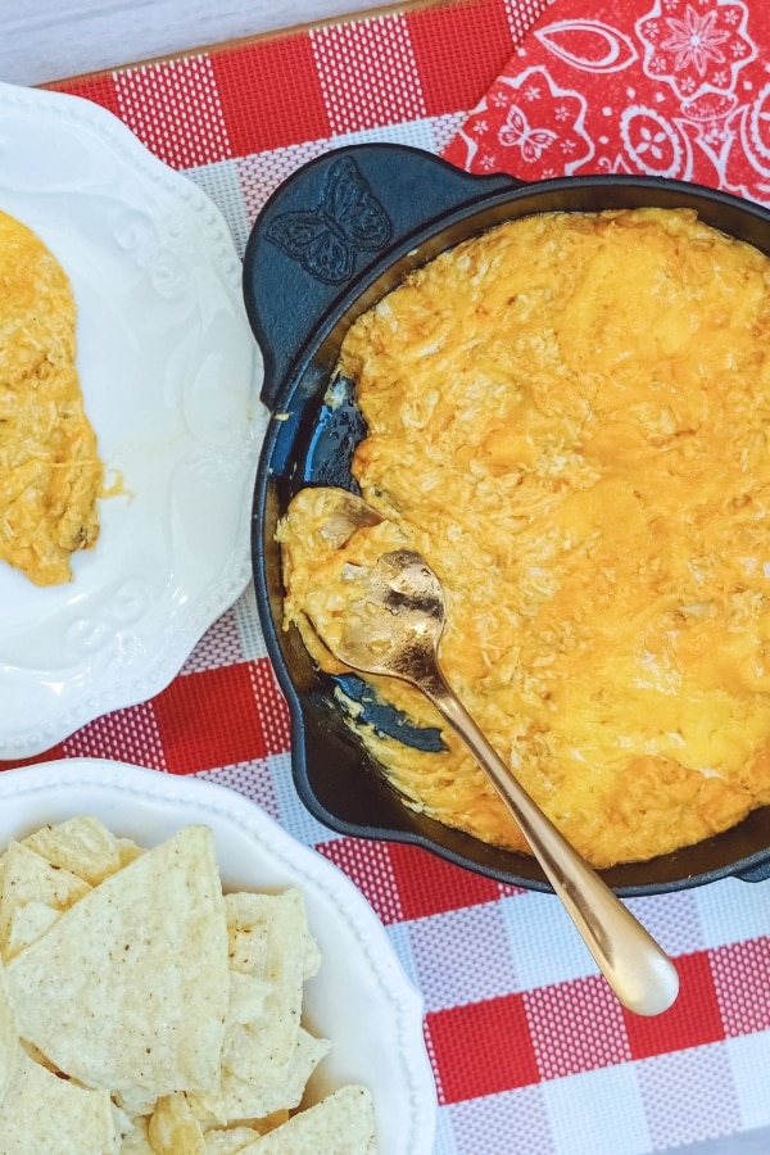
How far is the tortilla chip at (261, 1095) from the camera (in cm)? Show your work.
Edges: (196, 1115), (330, 1045)
Actual span ≈ 4.9 cm
Span in the image = √((330 - 196)² + (1115 - 1045)²) = 151 px
Focal length ≈ 2150 px
Depth = focal length × actual span / span in the image = 2150 × 4.9 / 151 = 69.8 cm
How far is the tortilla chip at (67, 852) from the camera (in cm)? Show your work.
Edges: (22, 841), (122, 865)
Actual span ≈ 3.4 cm
Span in the image = √((122 - 22)² + (865 - 841)²) = 103 px
Depth = focal length × actual span / span in the image = 2150 × 3.4 / 103 = 71.0 cm
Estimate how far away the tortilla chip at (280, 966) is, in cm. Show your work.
Edges: (265, 893), (263, 1082)
Actual span ≈ 6.2 cm
Span in the image = √((265 - 263)² + (1082 - 893)²) = 189 px
Depth = focal length × actual span / span in the image = 2150 × 6.2 / 189 = 70.5 cm
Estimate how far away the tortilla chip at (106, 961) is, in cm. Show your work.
Edges: (191, 826), (189, 1091)
Actual span ≈ 8.6 cm
Span in the image = √((191 - 189)² + (1091 - 826)²) = 265 px
Depth = focal length × actual span / span in the image = 2150 × 8.6 / 265 = 69.8 cm
